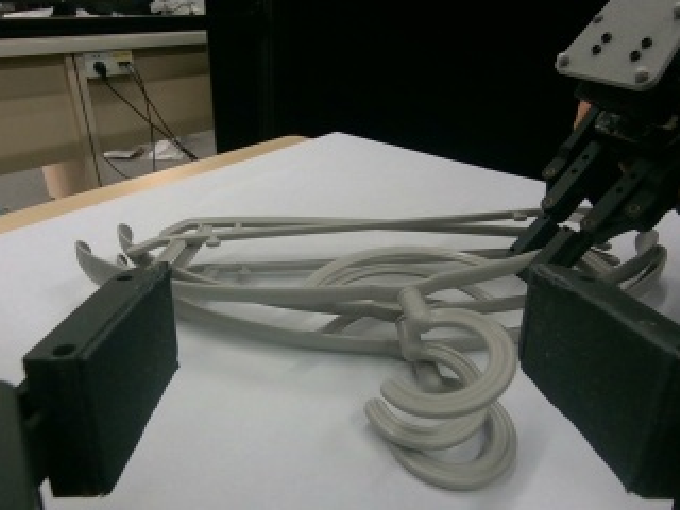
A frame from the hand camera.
Q: Of the point at (11, 86) and the point at (630, 64), which is a longer way from the camera?
A: The point at (11, 86)
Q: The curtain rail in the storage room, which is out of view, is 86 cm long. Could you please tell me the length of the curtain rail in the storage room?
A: 86 cm
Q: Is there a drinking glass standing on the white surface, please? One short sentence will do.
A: No, there is no drinking glass on the white surface.
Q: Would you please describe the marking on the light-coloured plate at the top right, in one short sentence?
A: The plate is dotted with small dark holes and round fasteners.
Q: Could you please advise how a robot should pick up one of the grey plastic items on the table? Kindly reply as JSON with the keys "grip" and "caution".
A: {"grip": "Close the jaws gently around one slim bar or hook", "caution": "Lift slowly, as the pieces overlap and may catch on each other"}
